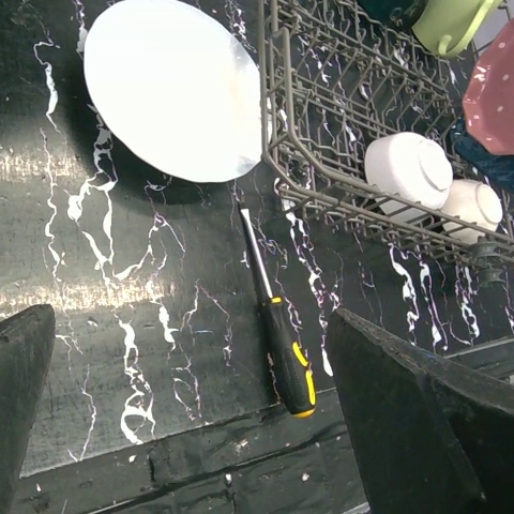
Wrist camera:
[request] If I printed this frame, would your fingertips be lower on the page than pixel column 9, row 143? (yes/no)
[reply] yes
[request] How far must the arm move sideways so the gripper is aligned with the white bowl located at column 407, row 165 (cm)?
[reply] 23 cm to the right
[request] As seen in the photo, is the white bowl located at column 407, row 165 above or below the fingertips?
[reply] above
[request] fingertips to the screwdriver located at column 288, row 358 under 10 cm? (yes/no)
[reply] no
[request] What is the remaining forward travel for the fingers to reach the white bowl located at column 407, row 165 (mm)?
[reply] approximately 314 mm
